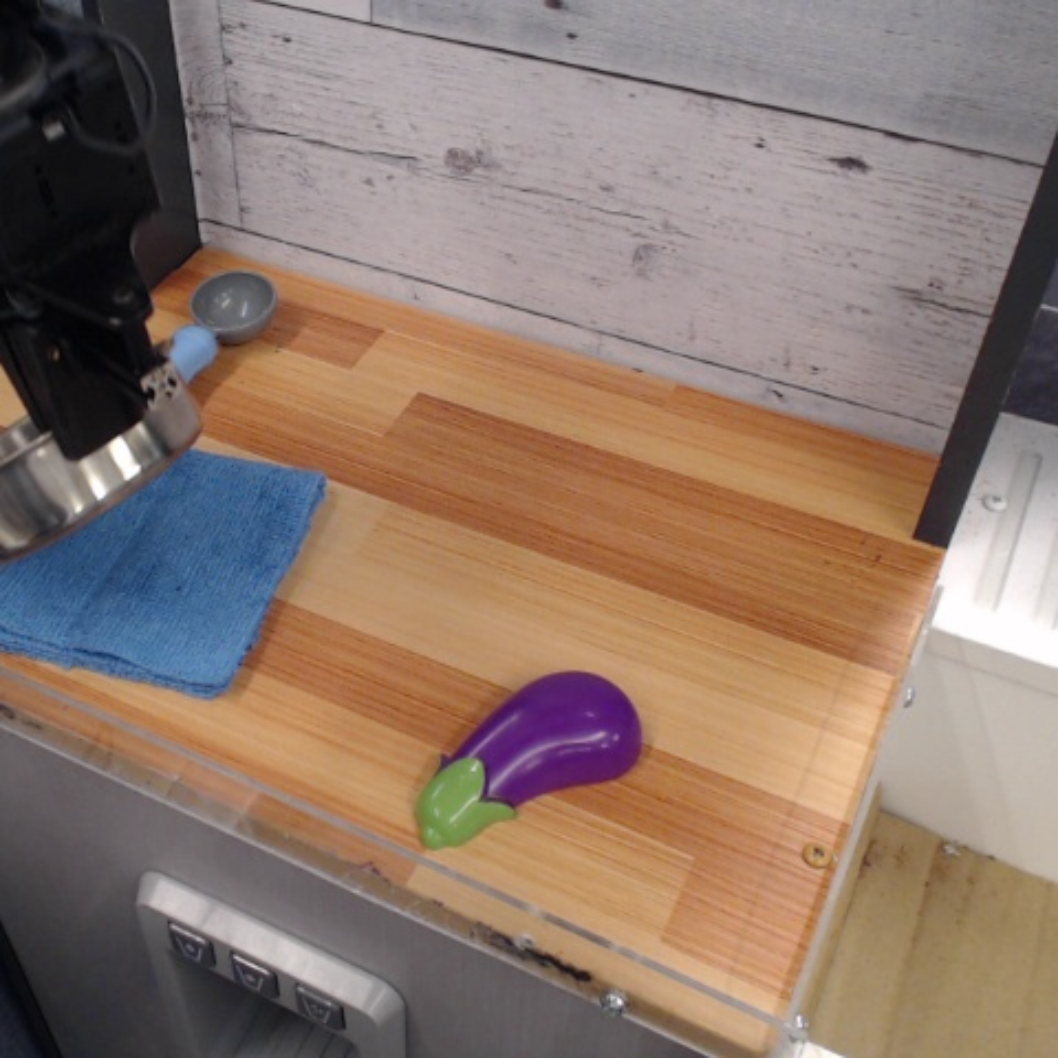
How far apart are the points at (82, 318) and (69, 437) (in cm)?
3.8
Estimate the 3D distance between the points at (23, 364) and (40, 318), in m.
0.031
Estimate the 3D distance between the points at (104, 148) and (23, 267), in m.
0.036
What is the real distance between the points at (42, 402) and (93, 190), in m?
0.062
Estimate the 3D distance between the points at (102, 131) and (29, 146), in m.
0.021
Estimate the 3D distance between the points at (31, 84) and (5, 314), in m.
0.072
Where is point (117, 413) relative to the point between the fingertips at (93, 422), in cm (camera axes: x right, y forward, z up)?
0.9, -0.9, 0.2
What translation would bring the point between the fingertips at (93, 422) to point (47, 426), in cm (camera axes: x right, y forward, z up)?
-1.3, -0.3, -0.2
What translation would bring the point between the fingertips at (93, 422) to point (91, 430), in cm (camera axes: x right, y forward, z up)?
0.2, -1.3, -0.4
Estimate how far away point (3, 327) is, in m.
0.365
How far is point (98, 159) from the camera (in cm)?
33.8
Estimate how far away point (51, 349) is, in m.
0.348
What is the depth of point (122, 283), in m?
0.329
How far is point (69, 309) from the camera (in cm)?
34.6
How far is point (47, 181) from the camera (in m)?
0.331
